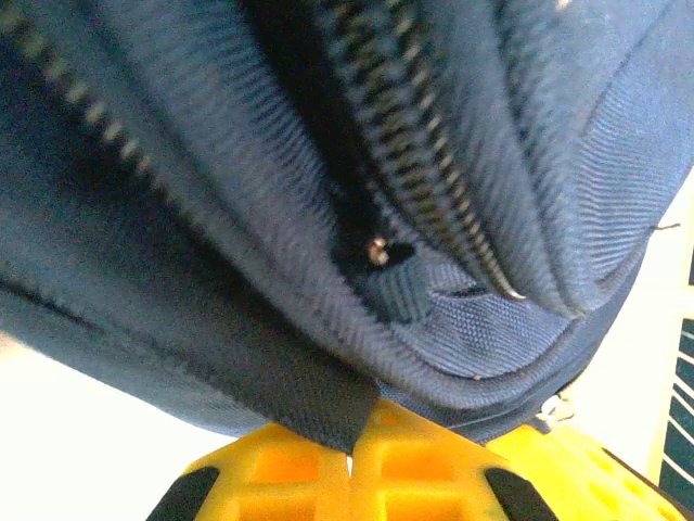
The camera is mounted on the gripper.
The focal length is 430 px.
Depth of the point at [206, 334] from the viewer?
[a] 0.067 meters
[b] 0.139 meters
[c] 0.289 meters
[a] 0.067 meters

Can you measure the point at [206, 334] to the point at [141, 317], in metres?
0.010 meters

I need to know which of the point at [641, 354] and the point at [141, 317] is farther from the camera.
[a] the point at [141, 317]
[b] the point at [641, 354]
[b] the point at [641, 354]

I need to know if the point at [630, 434] is closer than 1 meter to the camera.
[a] No
[b] Yes
[b] Yes

Need to know the nearer one: the point at [126, 472] or the point at [670, 239].
[a] the point at [670, 239]
[b] the point at [126, 472]
[b] the point at [126, 472]

Camera distance of the point at [626, 342]?
[a] 0.340 meters
[b] 0.869 meters
[c] 0.212 meters
[d] 0.543 meters
[d] 0.543 meters

What's the 3D distance the point at [670, 239] to the point at [126, 472]?
[a] 0.406 meters
[b] 0.641 meters
[c] 1.604 meters
[d] 1.014 meters
[b] 0.641 meters

